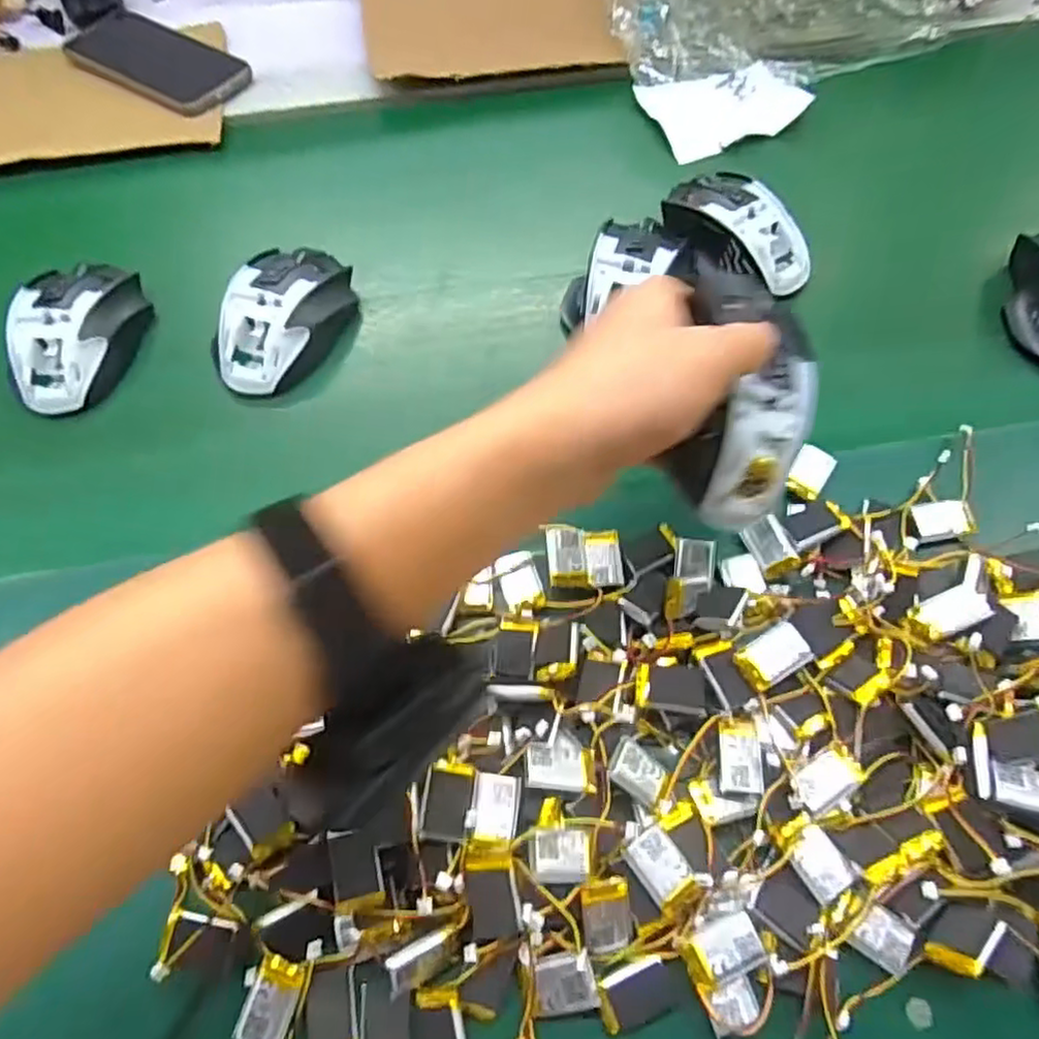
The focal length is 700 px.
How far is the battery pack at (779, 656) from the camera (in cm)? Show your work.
Edges: (744, 676), (802, 636)
Physical size ≈ 3.3 cm
Size in pixels = sqrt((802 - 744)^2 + (676 - 636)^2) = 70 px
Distance = focal length * physical size / size in pixels = 700 * 3.3 / 70 = 33.0 cm
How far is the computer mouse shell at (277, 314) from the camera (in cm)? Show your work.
Edges: (275, 249), (275, 398)
Physical size ≈ 9.8 cm
Size in pixels = 398 - 249 = 149 px
Distance = focal length * physical size / size in pixels = 700 * 9.8 / 149 = 46.0 cm
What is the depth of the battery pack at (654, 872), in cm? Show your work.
Edges: (636, 835), (680, 894)
Physical size ≈ 3.1 cm
Size in pixels = sqrt((680 - 636)^2 + (894 - 835)^2) = 74 px
Distance = focal length * physical size / size in pixels = 700 * 3.1 / 74 = 29.3 cm
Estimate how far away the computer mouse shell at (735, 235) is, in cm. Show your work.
Edges: (672, 188), (811, 273)
Physical size ≈ 11.4 cm
Size in pixels = sqrt((811 - 672)^2 + (273 - 188)^2) = 163 px
Distance = focal length * physical size / size in pixels = 700 * 11.4 / 163 = 49.0 cm
